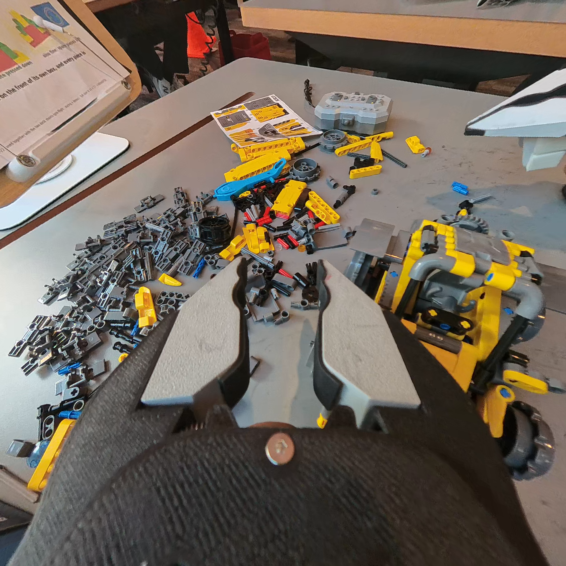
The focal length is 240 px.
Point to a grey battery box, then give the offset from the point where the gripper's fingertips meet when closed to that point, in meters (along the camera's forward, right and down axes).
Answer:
[352, 113], offset (0.176, 0.096, -0.220)

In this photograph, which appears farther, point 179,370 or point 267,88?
point 267,88

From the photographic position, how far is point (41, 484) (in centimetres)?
15.3

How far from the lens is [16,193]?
0.242 m

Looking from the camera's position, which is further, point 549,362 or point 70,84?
point 70,84

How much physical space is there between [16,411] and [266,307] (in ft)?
0.681

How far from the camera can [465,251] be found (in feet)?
0.398

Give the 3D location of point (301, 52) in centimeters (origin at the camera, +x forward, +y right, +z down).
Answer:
(63.9, 5.0, -62.0)

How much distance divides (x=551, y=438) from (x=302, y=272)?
184mm

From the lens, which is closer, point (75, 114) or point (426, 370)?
point (426, 370)

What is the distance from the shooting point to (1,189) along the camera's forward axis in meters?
0.234

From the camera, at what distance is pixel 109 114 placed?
32.2 cm

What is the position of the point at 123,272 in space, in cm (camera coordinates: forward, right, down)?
(23.3, -15.7, -1.0)

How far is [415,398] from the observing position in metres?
0.063

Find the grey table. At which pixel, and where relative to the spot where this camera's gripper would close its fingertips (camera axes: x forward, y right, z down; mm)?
(171,128), offset (263, -194, -255)

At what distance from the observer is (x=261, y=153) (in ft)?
1.050

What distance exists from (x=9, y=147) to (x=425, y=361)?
0.391m

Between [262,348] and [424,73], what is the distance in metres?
0.578

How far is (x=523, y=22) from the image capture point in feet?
1.048

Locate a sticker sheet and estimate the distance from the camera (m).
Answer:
(263,122), 0.396 m
